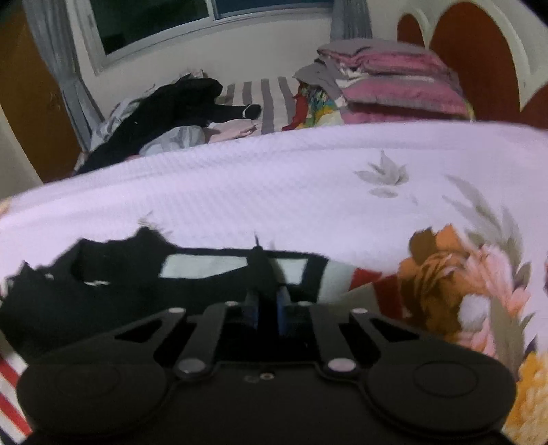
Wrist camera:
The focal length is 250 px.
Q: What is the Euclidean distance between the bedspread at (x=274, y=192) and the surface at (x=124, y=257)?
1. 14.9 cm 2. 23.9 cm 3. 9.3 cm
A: 1
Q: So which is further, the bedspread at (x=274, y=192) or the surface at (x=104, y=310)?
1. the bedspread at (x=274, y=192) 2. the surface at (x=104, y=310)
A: 1
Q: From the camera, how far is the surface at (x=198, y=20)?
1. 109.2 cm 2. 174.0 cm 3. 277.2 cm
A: 1
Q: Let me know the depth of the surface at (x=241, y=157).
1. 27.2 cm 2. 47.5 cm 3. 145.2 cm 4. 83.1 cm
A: 1
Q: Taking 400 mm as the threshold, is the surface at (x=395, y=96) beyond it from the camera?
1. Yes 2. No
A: 1
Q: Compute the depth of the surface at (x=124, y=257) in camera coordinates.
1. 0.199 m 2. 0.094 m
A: 1
